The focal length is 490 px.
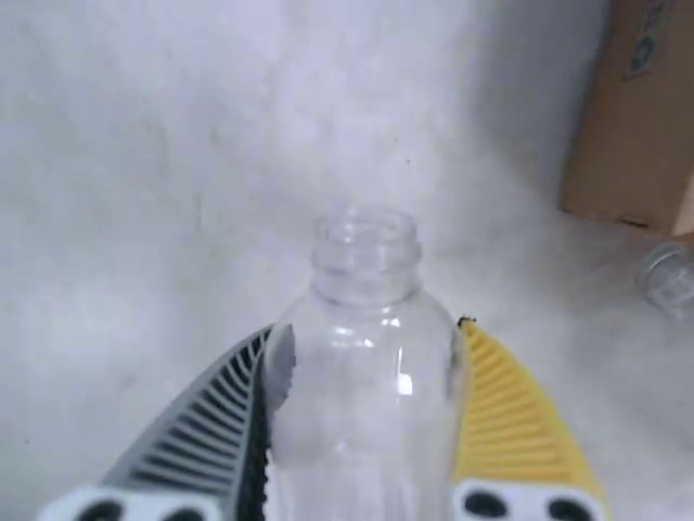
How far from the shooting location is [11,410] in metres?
0.154

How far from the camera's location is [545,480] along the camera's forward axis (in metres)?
0.081

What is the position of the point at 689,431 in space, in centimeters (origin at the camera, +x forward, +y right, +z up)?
(16.7, 11.7, -5.8)

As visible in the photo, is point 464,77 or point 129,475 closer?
point 129,475

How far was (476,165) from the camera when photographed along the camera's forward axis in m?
0.145

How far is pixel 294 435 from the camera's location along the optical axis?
10.0cm

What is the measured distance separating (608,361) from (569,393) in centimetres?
1.6

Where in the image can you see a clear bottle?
(368, 315)

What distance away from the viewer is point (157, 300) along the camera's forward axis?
0.149 meters

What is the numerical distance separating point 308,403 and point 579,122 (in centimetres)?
11.0

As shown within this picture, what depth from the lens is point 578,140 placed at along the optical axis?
140mm

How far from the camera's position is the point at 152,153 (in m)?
0.140

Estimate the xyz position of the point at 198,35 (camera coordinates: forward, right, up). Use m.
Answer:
(0.134, -0.041, 0.062)

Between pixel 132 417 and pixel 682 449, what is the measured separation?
185 millimetres

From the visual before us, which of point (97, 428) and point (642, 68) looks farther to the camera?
point (97, 428)

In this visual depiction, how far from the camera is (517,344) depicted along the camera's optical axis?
0.514 feet

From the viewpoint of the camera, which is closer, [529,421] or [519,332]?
[529,421]

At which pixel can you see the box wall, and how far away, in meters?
(640, 109), 0.112 meters

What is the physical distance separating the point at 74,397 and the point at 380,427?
108 millimetres
